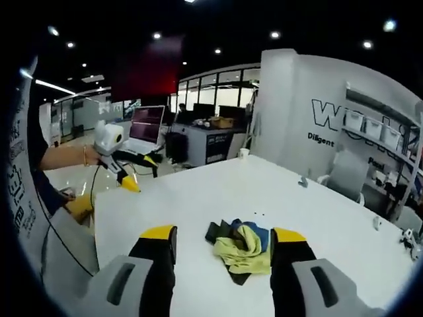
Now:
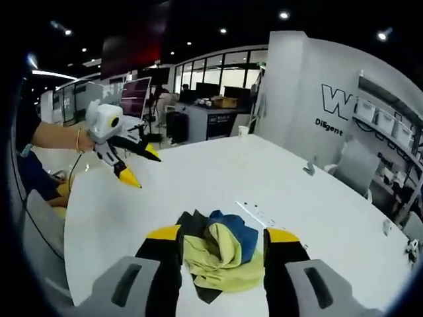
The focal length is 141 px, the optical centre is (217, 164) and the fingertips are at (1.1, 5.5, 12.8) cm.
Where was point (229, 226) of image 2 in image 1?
[251, 227]
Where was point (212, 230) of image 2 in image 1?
[240, 230]
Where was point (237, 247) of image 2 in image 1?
[257, 240]
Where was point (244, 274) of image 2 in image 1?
[264, 259]
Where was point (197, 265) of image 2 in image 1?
[230, 257]
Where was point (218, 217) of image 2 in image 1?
[239, 223]
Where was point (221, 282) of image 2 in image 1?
[249, 266]
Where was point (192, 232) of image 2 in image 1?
[224, 234]
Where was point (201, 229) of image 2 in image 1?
[231, 231]
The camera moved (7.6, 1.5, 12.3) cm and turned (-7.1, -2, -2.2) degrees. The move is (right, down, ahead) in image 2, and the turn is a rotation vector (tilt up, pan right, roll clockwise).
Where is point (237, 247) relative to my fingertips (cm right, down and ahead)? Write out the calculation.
Same point in image 1: (257, 240)
Lens distortion: too large to triangulate
Depth by eye ≈ 22.0 cm
Right of the camera ≈ 3.6 cm
Down from the camera ≈ 14.9 cm
From the fingertips = (right, down, depth) − fingertips = (3.6, 14.9, 22.0) − (1.1, 5.5, 12.8) = (2.5, 9.4, 9.2) cm
Between the fingers? no
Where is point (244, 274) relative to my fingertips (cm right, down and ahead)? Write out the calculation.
Same point in image 1: (264, 259)
Lens distortion: significant, but it mostly cancels in the depth
Without the rotation = (264, 259) rotated by (7.1, 2, 2.2) degrees = (263, 238)
Parallax in y = 238 − 274 = -36 px
Pixels from centre = 238 − 164 = 74 px
Depth = (focal length × move down − pixels from centre × move ahead) / parallax = (141 × 1.5 − 74 × 12.3) / (-36) = (211.5 − 910.2) / (-36) = -698.7 / (-36) = 19.4 cm
Right of the camera ≈ 4.8 cm
Down from the camera ≈ 19.9 cm
From the fingertips = (right, down, depth) − fingertips = (4.8, 19.9, 19.4) − (1.1, 5.5, 12.8) = (3.7, 14.4, 6.6) cm
Between the fingers? no
